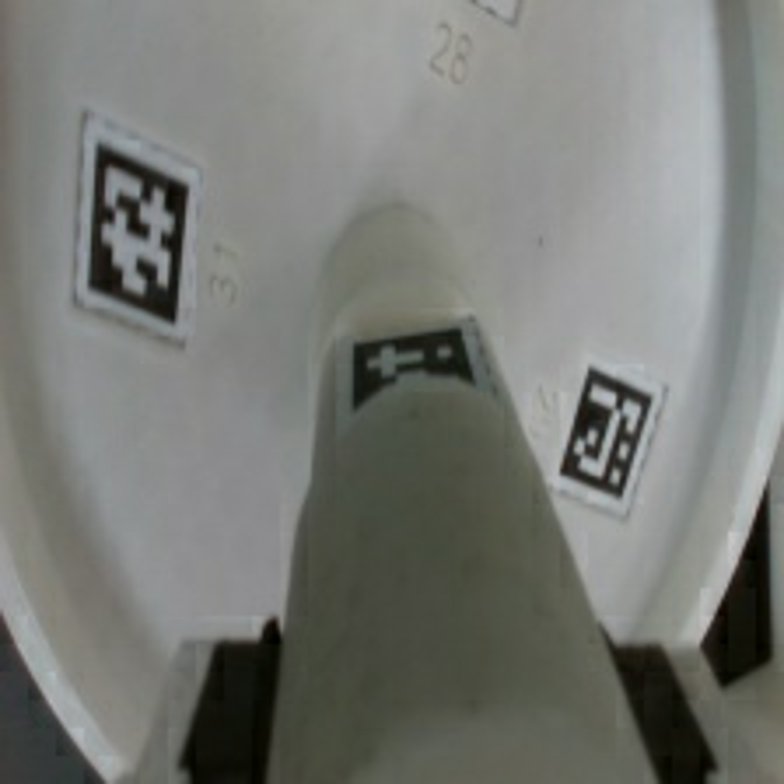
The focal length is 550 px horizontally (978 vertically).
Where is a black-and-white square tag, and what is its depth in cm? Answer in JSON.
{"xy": [141, 201], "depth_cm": 12.6}
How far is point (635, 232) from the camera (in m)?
0.141
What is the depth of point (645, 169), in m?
0.137
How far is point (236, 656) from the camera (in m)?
0.086
